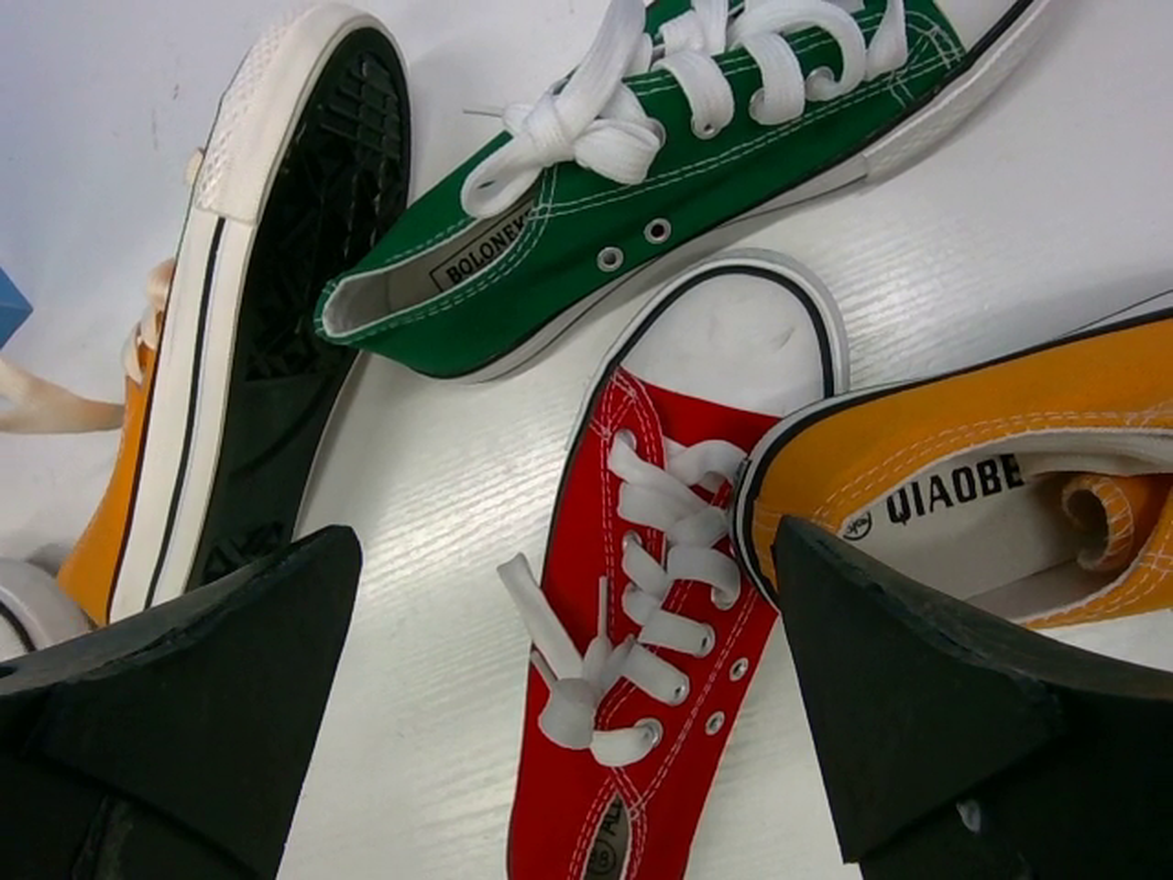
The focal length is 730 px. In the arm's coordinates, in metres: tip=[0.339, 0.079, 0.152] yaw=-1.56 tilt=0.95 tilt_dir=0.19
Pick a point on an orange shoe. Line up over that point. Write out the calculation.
Orange shoe: pixel (233, 384)
Going straight down, the gripper lands at: (635, 520)
Offset right in the picture ≈ -0.120 m
Offset up in the picture ≈ 0.043 m
Picture right, in the arm's axes = (cos(yaw), sin(yaw)) = (cos(-1.56), sin(-1.56)) = (0.011, -1.000)
Picture up, in the arm's axes = (-sin(yaw), cos(yaw)) = (1.000, 0.011)
Move = offset right × picture right + offset up × picture up = -0.120 × (0.011, -1.000) + 0.043 × (1.000, 0.011) = (0.042, 0.120) m
Goal = tip + move = (0.339, 0.079) + (0.042, 0.120) = (0.381, 0.199) m
Length of the move = √(0.042² + 0.120²) = 0.127 m
Already lined up (within 0.02 m)? 0.127 ≥ 0.02, so no
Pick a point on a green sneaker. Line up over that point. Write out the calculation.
Green sneaker: pixel (763, 105)
Going straight down, the gripper lands at: (635, 520)
Offset right in the picture ≈ 0.042 m
Offset up in the picture ≈ 0.113 m
Picture right, in the arm's axes = (cos(yaw), sin(yaw)) = (cos(-1.56), sin(-1.56)) = (0.011, -1.000)
Picture up, in the arm's axes = (-sin(yaw), cos(yaw)) = (1.000, 0.011)
Move = offset right × picture right + offset up × picture up = 0.042 × (0.011, -1.000) + 0.113 × (1.000, 0.011) = (0.113, -0.041) m
Goal = tip + move = (0.339, 0.079) + (0.113, -0.041) = (0.452, 0.038) m
Length of the move = √(0.113² + (-0.041)²) = 0.120 m
Already lined up (within 0.02 m)? 0.120 ≥ 0.02, so no
